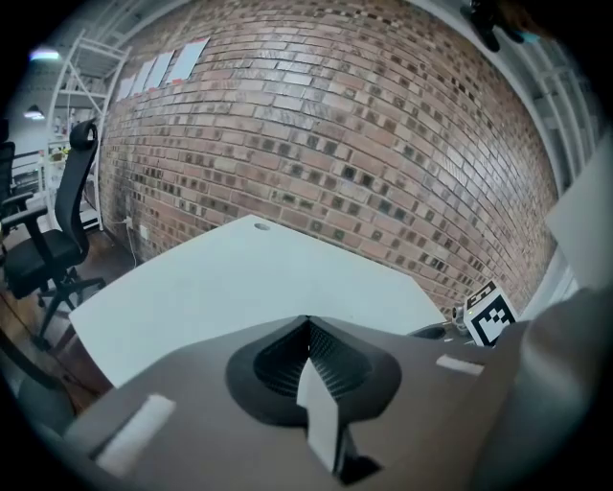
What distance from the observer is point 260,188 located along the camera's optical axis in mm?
552

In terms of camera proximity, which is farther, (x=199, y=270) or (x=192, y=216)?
(x=192, y=216)

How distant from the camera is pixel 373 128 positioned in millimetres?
424

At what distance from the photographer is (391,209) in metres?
0.53

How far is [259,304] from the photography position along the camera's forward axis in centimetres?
21.3

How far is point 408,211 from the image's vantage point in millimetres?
519

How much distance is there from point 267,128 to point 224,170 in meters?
0.25

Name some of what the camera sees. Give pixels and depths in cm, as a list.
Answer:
- brick wall (364, 145): 45.3 cm

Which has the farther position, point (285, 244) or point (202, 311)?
point (285, 244)

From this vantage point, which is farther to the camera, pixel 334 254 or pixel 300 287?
pixel 334 254

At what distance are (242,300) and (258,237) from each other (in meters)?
0.24

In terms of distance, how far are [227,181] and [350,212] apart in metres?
0.54

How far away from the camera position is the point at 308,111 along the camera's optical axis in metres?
0.43

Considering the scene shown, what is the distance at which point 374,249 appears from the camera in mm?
595

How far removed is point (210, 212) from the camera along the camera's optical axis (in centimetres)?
60.9

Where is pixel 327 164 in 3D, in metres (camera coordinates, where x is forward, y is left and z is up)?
(0.496, -0.082, 0.299)

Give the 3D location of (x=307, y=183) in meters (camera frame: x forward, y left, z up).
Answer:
(0.529, -0.010, 0.233)

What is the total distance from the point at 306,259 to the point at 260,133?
1.692 ft
